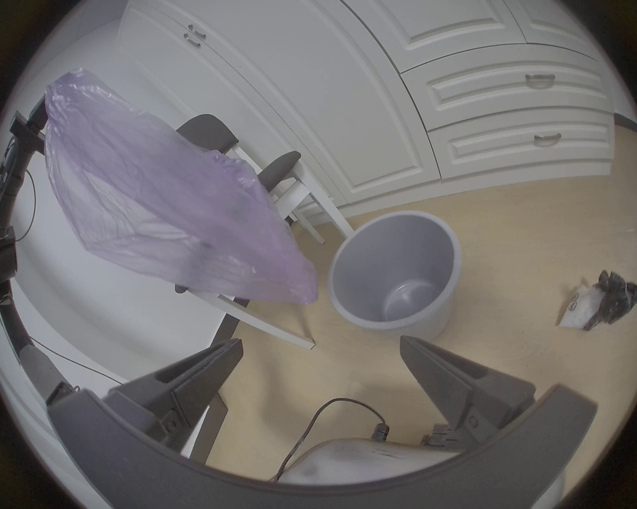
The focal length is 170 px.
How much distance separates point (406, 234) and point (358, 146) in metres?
0.39

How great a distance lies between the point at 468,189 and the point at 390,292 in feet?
1.58

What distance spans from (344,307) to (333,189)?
59.5cm

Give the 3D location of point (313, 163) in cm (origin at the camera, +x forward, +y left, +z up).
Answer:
(65.0, 2.1, 37.2)

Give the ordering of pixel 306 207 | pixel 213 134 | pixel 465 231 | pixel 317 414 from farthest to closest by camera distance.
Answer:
pixel 306 207 → pixel 213 134 → pixel 465 231 → pixel 317 414

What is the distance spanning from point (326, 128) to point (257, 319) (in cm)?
62.8

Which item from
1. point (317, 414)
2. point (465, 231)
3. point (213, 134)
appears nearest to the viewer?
point (317, 414)

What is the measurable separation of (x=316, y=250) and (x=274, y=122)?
0.60 m

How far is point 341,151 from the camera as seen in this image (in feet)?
1.85

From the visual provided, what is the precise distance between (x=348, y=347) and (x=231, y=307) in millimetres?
338

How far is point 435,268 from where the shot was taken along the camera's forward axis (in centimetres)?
32.9

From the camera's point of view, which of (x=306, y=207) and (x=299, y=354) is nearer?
(x=299, y=354)

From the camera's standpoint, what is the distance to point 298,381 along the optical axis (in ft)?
1.56

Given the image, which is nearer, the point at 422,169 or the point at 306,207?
the point at 422,169

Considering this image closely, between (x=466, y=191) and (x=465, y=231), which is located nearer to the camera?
(x=465, y=231)

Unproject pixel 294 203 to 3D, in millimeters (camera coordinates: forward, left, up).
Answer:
(358, 51, 109)

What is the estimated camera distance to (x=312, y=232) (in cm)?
82.2

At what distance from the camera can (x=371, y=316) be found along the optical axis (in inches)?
15.35

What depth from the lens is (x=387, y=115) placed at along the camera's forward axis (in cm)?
39.9

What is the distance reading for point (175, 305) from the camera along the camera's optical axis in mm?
695

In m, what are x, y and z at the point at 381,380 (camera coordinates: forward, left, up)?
(0.347, -0.153, -0.306)

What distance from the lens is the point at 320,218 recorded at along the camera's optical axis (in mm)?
949

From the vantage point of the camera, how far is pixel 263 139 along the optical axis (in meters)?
0.61
